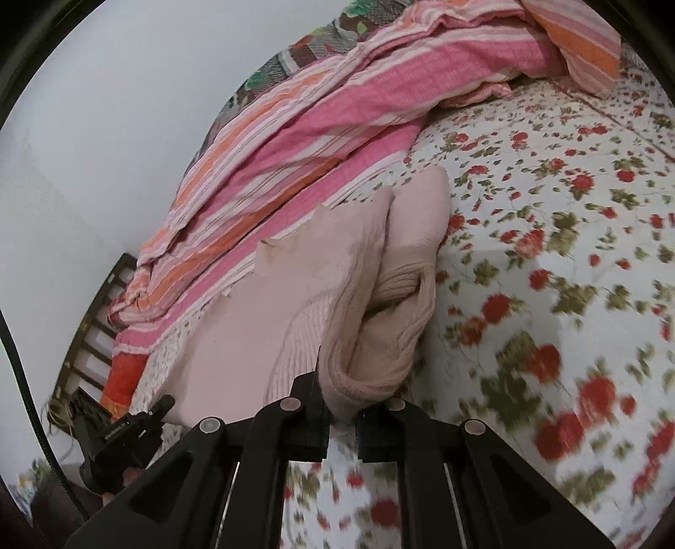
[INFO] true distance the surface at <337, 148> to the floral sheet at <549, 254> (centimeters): 34.7
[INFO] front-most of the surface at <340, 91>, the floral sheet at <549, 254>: floral sheet at <549, 254>
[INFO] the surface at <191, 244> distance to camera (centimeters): 52.7
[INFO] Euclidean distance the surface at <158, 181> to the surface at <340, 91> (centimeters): 76.4
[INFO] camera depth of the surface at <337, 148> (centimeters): 36.8
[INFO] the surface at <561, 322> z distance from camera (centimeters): 9.0
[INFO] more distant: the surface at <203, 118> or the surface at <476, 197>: surface at <203, 118>
